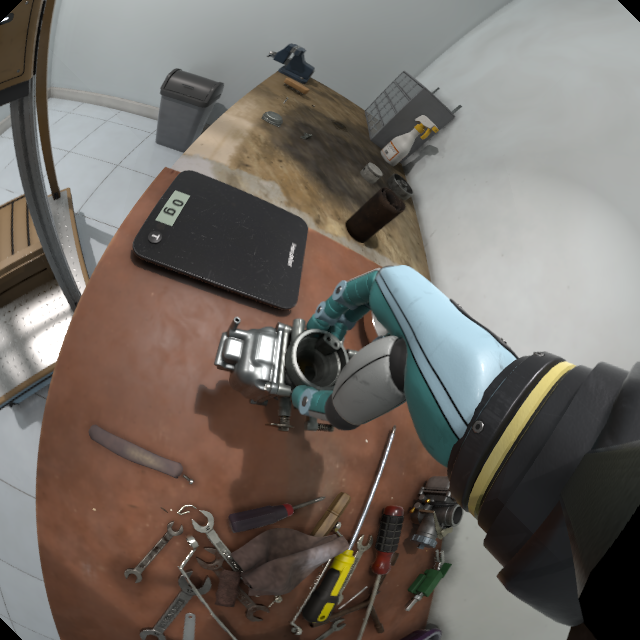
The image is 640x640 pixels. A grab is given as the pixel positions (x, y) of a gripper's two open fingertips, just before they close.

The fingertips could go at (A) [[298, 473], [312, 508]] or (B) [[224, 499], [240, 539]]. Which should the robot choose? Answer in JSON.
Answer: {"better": "B", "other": "off_balance"}

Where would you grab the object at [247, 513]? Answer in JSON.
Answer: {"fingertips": [[273, 493], [280, 523]]}

